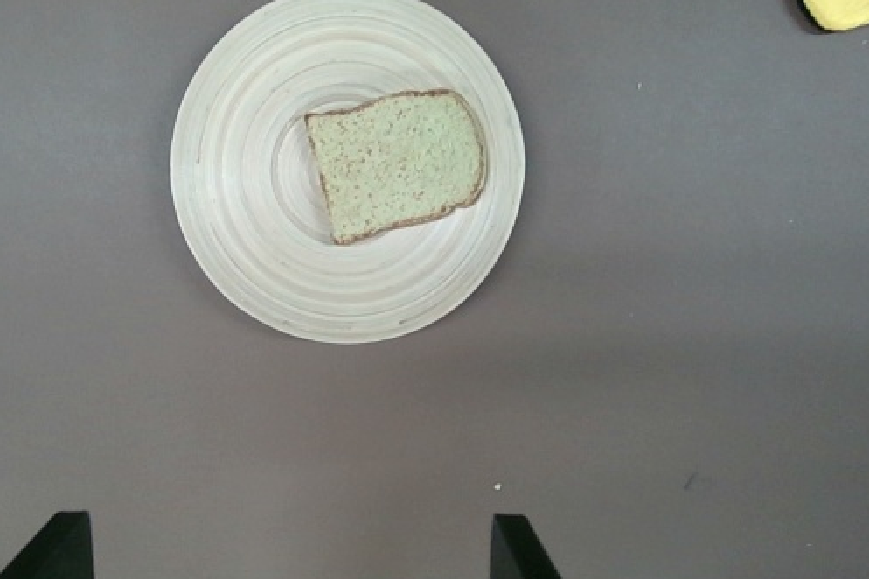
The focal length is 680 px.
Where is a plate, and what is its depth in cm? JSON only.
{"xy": [338, 46], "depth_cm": 57.5}
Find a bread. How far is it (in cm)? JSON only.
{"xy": [401, 158], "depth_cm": 57.8}
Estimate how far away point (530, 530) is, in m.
0.143
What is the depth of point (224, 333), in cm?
64.4
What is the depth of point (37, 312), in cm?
64.1
